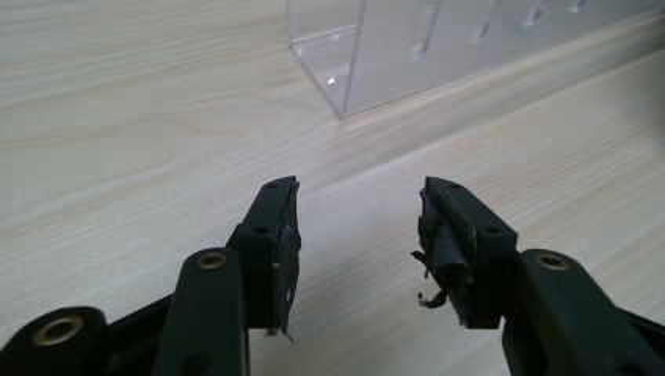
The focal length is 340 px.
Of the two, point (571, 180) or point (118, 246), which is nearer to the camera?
point (118, 246)

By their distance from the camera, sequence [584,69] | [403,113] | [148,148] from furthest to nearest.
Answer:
[584,69]
[403,113]
[148,148]

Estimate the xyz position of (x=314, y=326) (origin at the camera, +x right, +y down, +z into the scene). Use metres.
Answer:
(-0.007, 0.052, 0.127)

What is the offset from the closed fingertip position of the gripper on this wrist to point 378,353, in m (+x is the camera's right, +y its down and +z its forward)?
(0.007, 0.053, 0.011)

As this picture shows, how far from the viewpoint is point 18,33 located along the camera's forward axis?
18.9 centimetres

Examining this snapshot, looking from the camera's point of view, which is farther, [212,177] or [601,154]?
[601,154]

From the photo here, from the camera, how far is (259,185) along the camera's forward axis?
6.12 inches

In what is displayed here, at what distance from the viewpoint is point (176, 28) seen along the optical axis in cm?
20.4

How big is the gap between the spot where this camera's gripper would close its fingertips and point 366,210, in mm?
41

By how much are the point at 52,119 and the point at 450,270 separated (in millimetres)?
190

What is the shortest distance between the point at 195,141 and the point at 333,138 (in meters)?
0.067

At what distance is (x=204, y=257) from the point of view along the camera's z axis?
70 mm

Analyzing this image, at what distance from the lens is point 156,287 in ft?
0.423

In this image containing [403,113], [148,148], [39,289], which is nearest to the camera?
[39,289]

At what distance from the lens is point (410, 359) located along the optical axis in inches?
4.91

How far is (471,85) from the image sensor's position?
0.669ft

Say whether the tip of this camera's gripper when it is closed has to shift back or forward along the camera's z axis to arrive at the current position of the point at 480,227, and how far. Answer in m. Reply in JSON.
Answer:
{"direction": "back", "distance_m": 0.040}

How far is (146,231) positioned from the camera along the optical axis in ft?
0.457

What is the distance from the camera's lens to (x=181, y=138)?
16.4cm

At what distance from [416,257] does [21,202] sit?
0.539ft

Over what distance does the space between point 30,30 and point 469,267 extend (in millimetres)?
256

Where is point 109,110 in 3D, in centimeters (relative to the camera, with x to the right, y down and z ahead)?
(-11.2, -3.9, 16.8)

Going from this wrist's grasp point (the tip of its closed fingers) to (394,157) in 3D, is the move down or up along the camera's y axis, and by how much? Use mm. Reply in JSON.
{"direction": "up", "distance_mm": 23}

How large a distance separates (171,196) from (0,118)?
9.5 centimetres

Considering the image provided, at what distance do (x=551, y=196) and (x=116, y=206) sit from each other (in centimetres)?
20.2

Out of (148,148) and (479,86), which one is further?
(479,86)

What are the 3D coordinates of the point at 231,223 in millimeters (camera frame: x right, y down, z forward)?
(-43, 15, 145)
